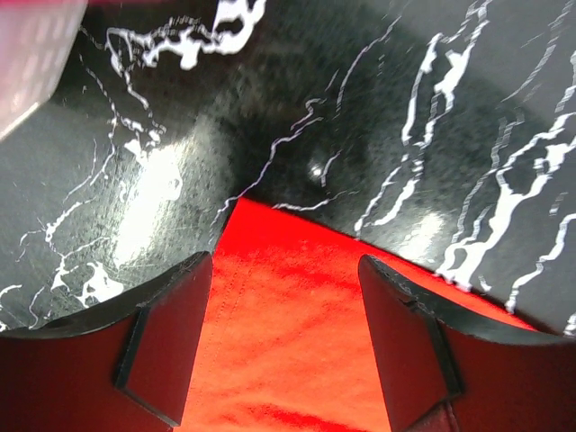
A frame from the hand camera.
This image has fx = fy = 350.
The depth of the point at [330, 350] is 7.8 inches.
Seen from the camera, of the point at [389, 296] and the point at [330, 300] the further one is the point at [330, 300].
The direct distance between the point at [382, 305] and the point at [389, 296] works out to 0.3 inches.
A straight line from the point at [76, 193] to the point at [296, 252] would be 4.1 inches long.
